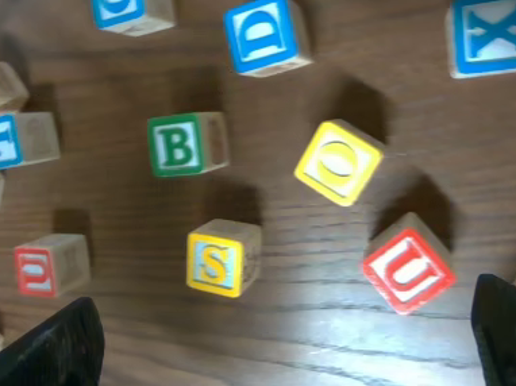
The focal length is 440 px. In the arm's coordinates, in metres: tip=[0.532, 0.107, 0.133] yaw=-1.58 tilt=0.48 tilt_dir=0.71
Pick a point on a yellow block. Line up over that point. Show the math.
Yellow block: at (341, 158)
Going straight down, the gripper lands at: (360, 212)
Gap right in the image: about -0.004 m
Gap up in the image: about 0.029 m
Image right, in the arm's axes = (cos(yaw), sin(yaw)) = (cos(-1.58), sin(-1.58)) = (-0.009, -1.000)
Image up, in the arm's axes = (-sin(yaw), cos(yaw)) = (1.000, -0.009)
Move = gap right * image right + gap up * image up = -0.004 * (-0.009, -1.000) + 0.029 * (1.000, -0.009) = (0.029, 0.004) m
New position = tip + move = (0.532, 0.107) + (0.029, 0.004) = (0.561, 0.111) m
Length of the move = sqrt(0.029^2 + 0.004^2) = 0.029 m
Lined up already (within 0.02 m)? 0.029 >= 0.02, so no
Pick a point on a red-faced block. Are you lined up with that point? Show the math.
Red-faced block: at (407, 261)
Going straight down, the gripper lands at: (360, 212)
Gap right in the image: about 0.025 m
Gap up in the image: about -0.015 m
Image right, in the arm's axes = (cos(yaw), sin(yaw)) = (cos(-1.58), sin(-1.58)) = (-0.009, -1.000)
Image up, in the arm's axes = (-sin(yaw), cos(yaw)) = (1.000, -0.009)
Move = gap right * image right + gap up * image up = 0.025 * (-0.009, -1.000) + (-0.015) * (1.000, -0.009) = (-0.015, -0.025) m
New position = tip + move = (0.532, 0.107) + (-0.015, -0.025) = (0.517, 0.082) m
Length of the move = sqrt((-0.015)^2 + (-0.025)^2) = 0.029 m
Lined up (within 0.02 m)? 0.029 >= 0.02, so no
